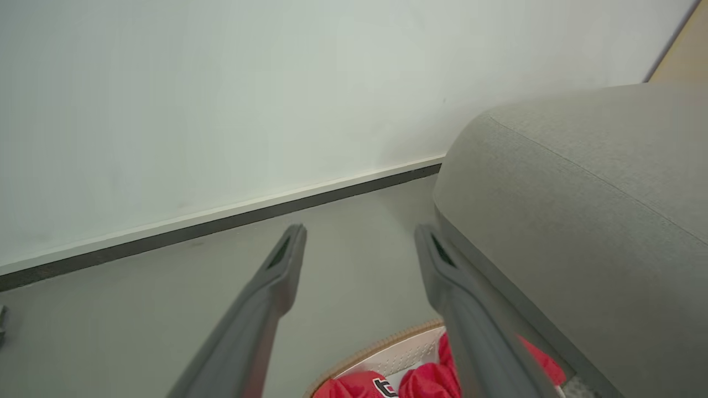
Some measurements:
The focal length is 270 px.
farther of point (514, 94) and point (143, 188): point (514, 94)
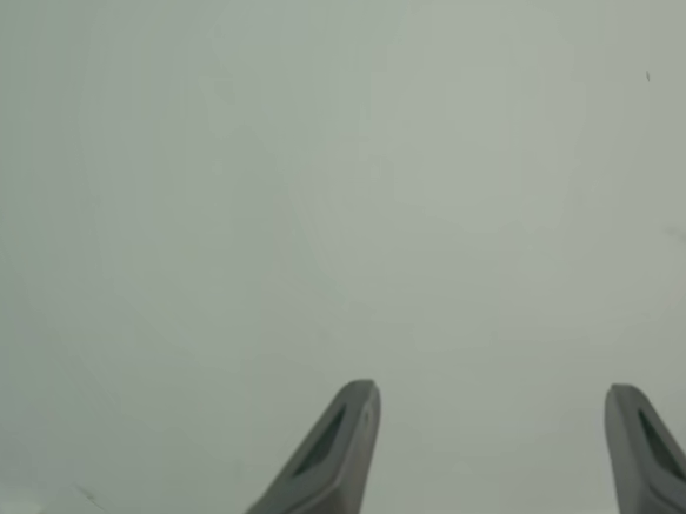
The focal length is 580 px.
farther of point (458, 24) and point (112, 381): point (112, 381)
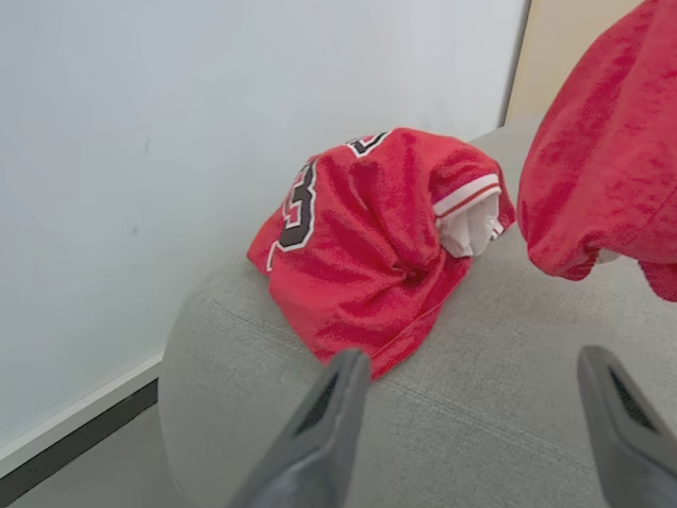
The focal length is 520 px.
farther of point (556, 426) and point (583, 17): point (583, 17)
